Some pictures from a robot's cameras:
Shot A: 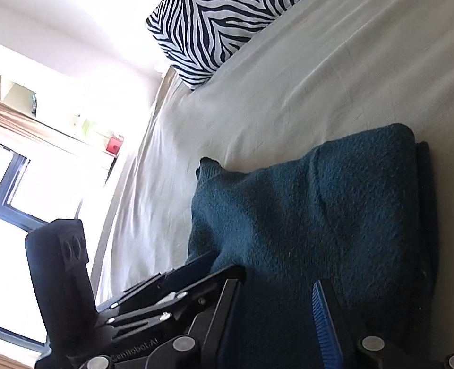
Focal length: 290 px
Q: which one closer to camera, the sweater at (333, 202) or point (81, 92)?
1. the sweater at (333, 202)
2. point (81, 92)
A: 1
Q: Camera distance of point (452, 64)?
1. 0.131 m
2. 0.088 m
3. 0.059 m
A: 1
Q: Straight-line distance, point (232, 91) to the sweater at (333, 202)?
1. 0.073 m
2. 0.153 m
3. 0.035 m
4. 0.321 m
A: 4
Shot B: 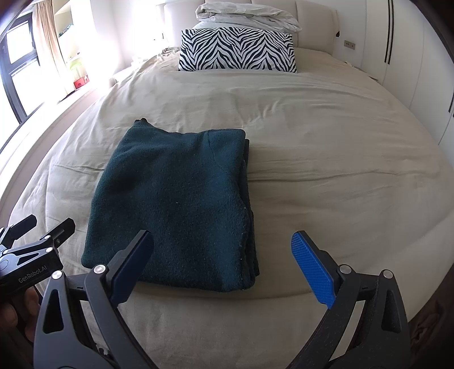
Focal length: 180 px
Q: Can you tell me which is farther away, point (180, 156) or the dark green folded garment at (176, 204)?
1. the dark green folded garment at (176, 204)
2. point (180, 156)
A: 2
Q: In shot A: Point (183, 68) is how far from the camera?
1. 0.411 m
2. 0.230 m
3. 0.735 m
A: 3
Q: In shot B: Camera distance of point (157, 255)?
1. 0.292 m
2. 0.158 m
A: 2
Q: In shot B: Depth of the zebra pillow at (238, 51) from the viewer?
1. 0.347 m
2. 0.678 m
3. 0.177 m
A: 2
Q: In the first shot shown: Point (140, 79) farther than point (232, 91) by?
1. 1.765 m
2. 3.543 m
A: 1
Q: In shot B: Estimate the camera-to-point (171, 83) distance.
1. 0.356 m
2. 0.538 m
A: 2
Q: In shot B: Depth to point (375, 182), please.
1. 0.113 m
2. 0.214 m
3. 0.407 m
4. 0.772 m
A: 2
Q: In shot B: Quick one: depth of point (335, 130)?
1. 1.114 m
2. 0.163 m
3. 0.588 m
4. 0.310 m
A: 4
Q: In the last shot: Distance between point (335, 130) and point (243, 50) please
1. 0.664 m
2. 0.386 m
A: 1
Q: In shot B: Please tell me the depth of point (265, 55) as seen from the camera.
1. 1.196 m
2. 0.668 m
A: 2
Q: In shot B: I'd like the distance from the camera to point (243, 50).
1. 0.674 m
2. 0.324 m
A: 1
